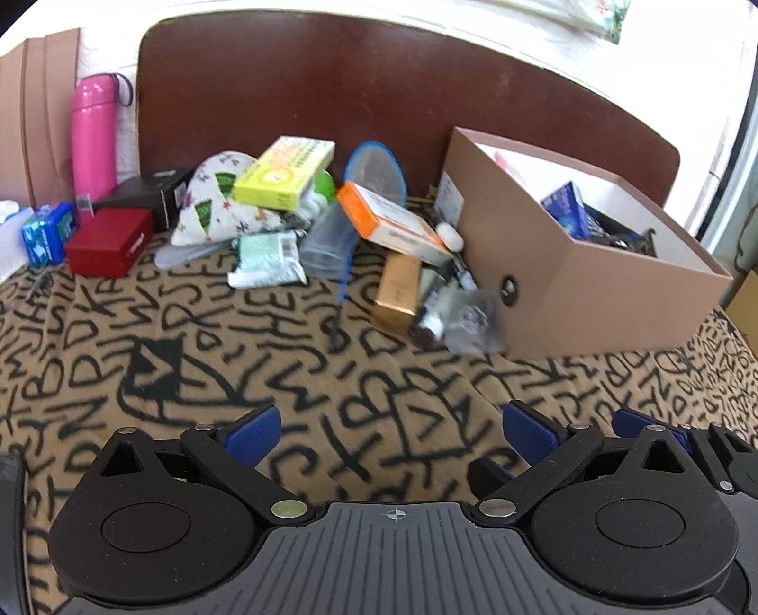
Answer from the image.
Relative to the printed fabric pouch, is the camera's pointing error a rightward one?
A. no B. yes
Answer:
B
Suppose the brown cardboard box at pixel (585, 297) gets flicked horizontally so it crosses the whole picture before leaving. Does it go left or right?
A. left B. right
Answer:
A
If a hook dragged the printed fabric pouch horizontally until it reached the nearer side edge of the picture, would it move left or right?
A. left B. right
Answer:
A
